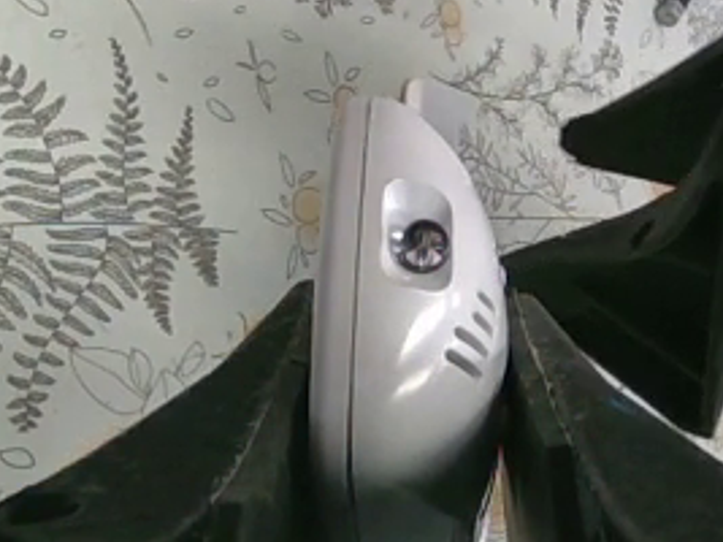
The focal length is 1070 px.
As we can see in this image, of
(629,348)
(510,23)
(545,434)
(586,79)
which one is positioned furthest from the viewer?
(586,79)

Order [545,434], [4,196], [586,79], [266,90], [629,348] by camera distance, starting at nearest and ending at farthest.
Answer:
[545,434] → [4,196] → [629,348] → [266,90] → [586,79]

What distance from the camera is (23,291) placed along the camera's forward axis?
0.851ft

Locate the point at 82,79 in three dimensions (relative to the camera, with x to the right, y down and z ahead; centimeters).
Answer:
(-7.0, -4.8, 26.9)

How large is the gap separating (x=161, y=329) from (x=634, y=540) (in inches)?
9.13

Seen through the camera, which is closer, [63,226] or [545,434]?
[545,434]

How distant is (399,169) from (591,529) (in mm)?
53

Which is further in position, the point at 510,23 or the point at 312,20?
the point at 510,23

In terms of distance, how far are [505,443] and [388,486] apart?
18 mm

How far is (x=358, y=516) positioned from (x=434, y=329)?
2.2cm

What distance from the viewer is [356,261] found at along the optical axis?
11.1 centimetres

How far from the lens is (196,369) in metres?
0.293

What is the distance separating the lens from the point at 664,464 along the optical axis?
0.085 metres

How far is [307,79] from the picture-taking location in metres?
0.320

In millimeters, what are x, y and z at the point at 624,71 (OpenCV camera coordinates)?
(111, -84, 438)

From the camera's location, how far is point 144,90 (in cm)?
28.1

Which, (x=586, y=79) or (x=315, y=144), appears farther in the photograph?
(x=586, y=79)

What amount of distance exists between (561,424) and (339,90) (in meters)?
0.245

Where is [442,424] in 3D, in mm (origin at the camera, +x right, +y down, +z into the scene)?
(9, 16, 111)

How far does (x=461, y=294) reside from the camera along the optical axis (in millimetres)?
112

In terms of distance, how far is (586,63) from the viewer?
16.57 inches

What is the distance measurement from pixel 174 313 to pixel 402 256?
0.184m

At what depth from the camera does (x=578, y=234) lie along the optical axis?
0.922ft
